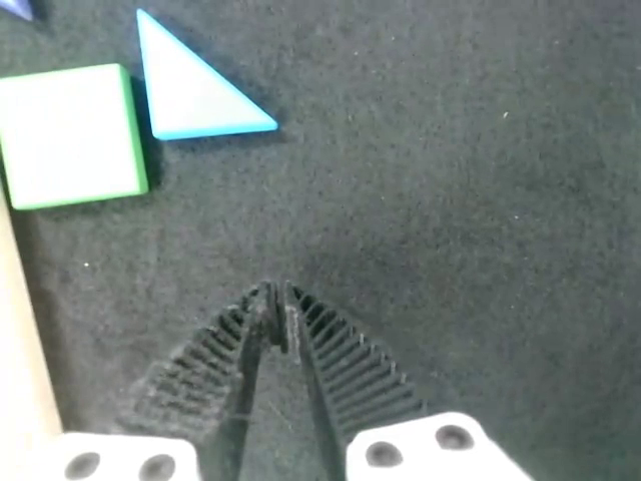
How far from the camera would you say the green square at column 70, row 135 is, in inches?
5.0 inches
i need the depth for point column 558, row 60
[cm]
14.1 centimetres
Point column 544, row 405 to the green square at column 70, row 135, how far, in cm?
16.4 centimetres
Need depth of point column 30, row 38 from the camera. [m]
0.133 metres
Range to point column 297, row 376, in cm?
14.2 centimetres
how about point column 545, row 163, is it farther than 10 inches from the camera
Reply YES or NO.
NO
